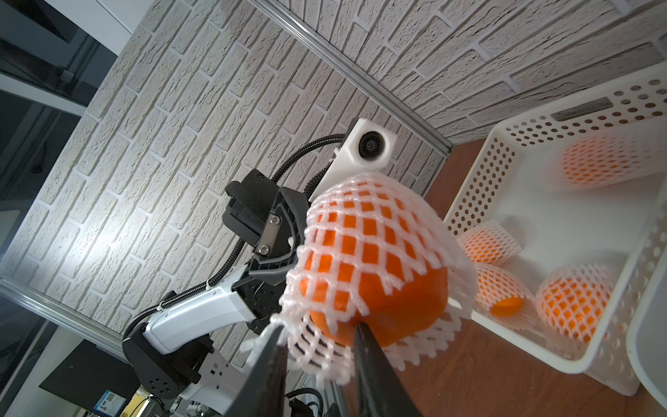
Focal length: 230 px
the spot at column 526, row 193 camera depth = 41 cm
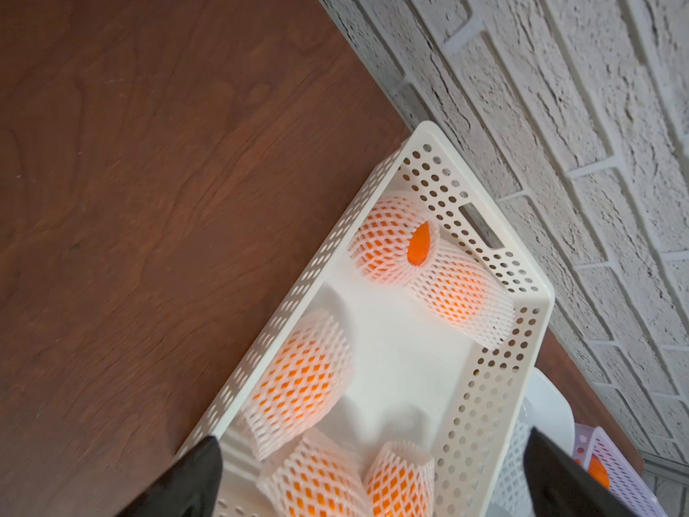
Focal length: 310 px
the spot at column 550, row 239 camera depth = 40 cm
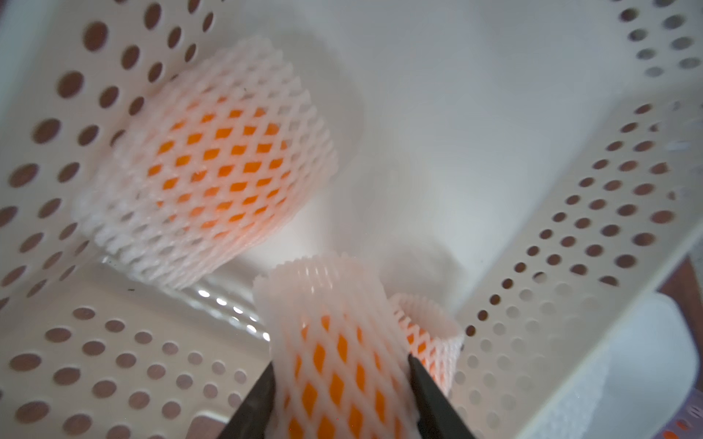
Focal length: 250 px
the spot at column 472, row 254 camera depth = 20 cm
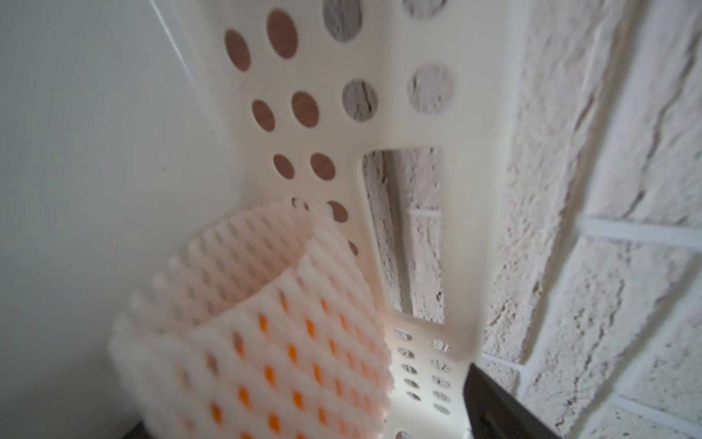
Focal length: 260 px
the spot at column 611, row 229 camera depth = 12 cm
